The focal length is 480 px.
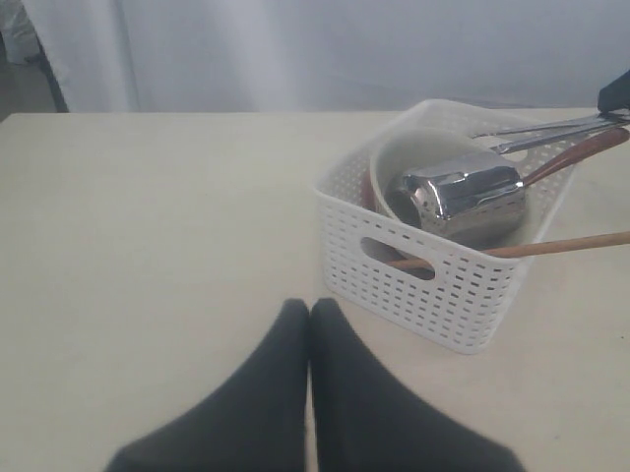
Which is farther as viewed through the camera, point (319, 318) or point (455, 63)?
point (455, 63)

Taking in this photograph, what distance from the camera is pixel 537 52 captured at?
0.926m

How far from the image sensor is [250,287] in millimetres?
408

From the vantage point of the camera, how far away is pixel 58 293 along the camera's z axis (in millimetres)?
402

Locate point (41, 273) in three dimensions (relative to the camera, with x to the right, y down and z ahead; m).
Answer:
(-0.235, 0.052, 0.423)

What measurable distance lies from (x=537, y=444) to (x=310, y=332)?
0.256 m

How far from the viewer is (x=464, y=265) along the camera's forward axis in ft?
0.940

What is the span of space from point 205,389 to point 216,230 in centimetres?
18.8

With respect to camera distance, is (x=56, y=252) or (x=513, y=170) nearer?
(x=513, y=170)

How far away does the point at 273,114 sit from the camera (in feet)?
2.438

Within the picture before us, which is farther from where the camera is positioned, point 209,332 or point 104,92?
point 104,92

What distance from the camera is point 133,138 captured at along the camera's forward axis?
0.662 metres

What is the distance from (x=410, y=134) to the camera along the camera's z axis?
38.2 cm

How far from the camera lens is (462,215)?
32.8 cm

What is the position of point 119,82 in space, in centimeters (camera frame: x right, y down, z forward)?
(-34.7, -23.6, 87.1)

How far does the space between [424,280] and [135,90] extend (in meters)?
0.748

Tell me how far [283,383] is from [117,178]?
54.3 cm

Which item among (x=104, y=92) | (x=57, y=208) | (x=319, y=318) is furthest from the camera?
(x=104, y=92)

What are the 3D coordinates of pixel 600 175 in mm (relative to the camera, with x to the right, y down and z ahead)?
(327, -44, 558)

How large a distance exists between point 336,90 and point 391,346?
686 mm

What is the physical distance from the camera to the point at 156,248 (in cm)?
45.4

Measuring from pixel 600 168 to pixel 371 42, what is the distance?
47.7cm

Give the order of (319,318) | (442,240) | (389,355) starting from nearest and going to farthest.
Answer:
(319,318) < (442,240) < (389,355)
